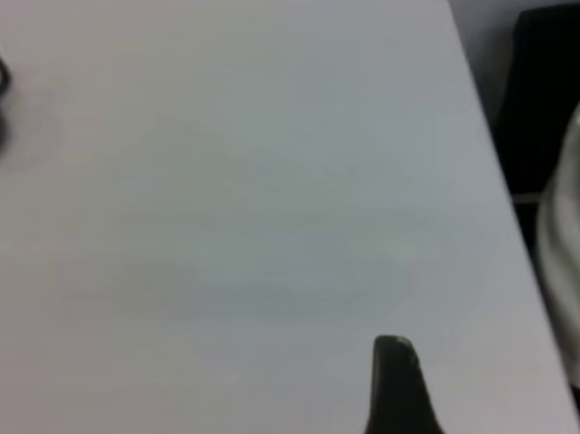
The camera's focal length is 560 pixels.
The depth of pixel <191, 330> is 0.47 m.
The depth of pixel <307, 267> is 0.51 m.
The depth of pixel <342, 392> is 0.45 m.
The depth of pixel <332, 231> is 0.53 m.
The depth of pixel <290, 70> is 0.64 m.
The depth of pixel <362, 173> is 0.57 m.
